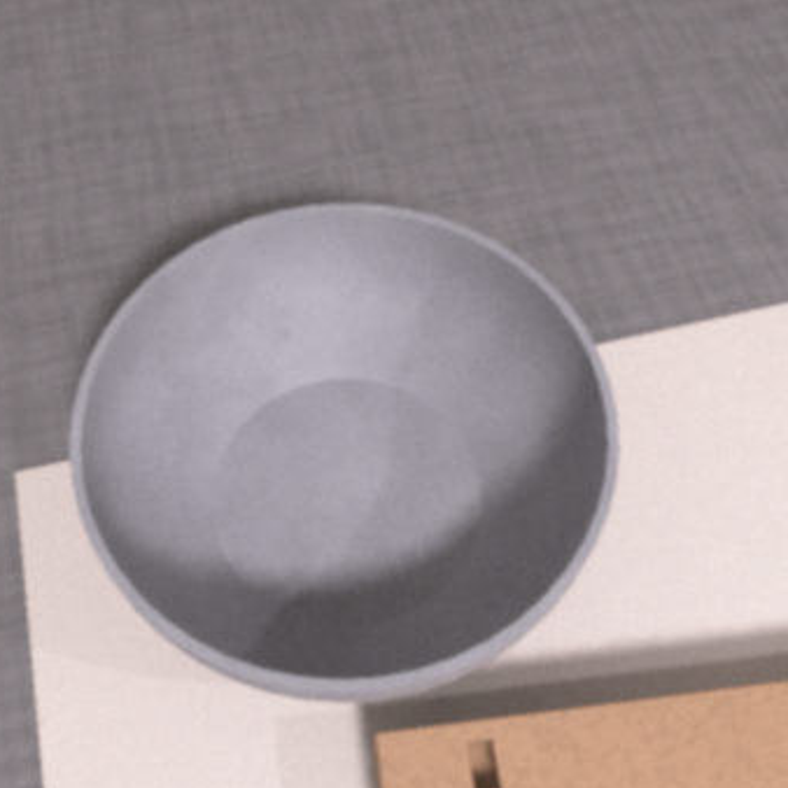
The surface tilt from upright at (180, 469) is 49°.
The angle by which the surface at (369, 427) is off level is 0°.
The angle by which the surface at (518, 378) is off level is 56°.
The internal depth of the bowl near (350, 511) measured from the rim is 6 cm.
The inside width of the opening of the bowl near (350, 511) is 15 cm.
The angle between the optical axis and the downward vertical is 30°.
